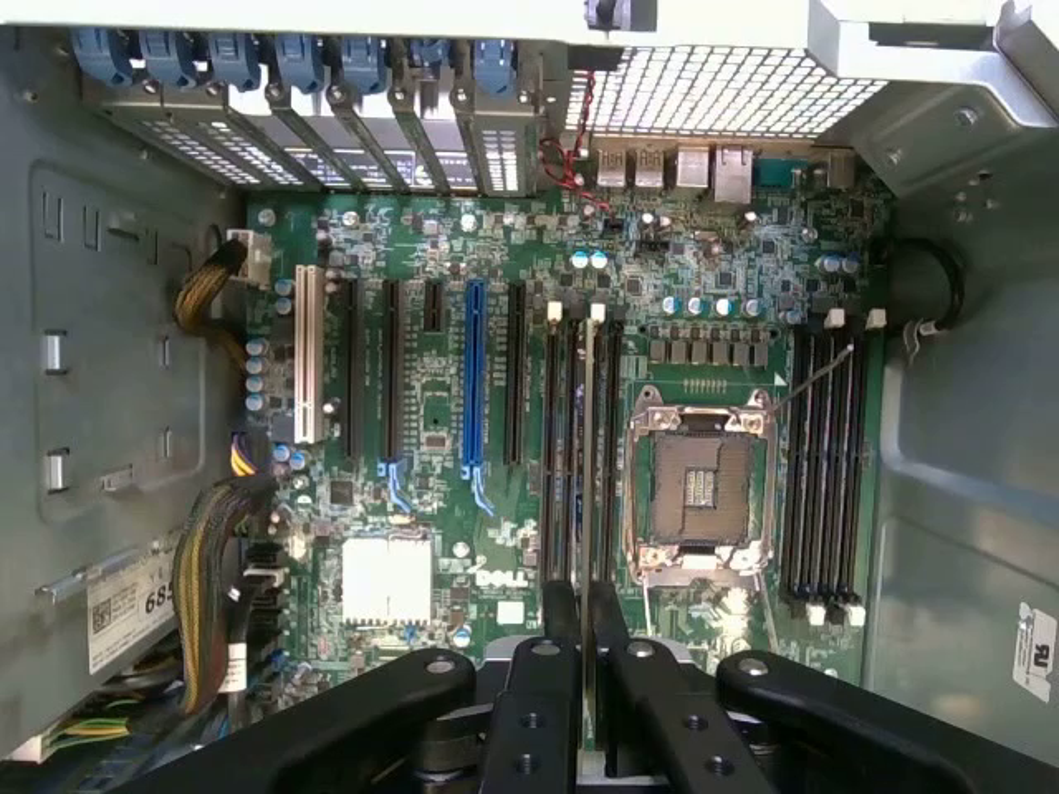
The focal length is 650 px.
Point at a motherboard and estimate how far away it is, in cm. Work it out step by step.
Pixel: (454, 348)
Edges: (250, 438), (877, 418)
Apparent span = sqrt((877 - 250)**2 + (438 - 418)**2) = 627 px
Actual span ~ 31.4 cm
Depth = focal length * actual span / apparent span = 650 * 31.4 / 627 = 32.6 cm
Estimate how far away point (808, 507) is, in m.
0.329
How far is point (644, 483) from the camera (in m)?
0.331
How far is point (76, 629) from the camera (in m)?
0.222
